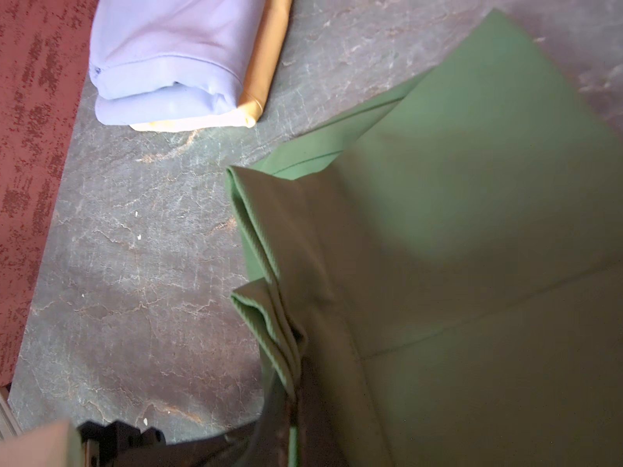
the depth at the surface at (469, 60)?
It's roughly 16.3 cm from the lens.
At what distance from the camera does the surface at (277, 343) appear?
Somewhere near 9.1 cm.
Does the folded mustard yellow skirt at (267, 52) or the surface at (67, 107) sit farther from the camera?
The surface at (67, 107), I'd say.
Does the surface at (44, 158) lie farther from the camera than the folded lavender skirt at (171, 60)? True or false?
True.
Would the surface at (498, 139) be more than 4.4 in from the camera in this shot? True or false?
True.
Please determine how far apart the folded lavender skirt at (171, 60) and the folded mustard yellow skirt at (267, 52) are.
roughly 7.9 cm
